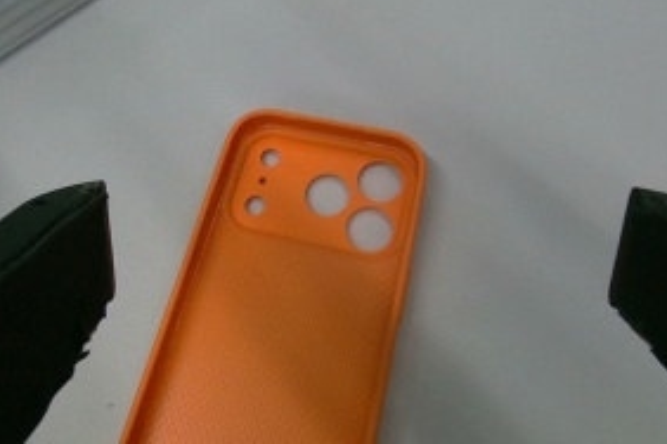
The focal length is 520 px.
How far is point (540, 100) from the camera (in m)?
0.207
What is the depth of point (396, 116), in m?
0.210
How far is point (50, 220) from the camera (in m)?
0.067
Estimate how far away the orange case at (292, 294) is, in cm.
18.0
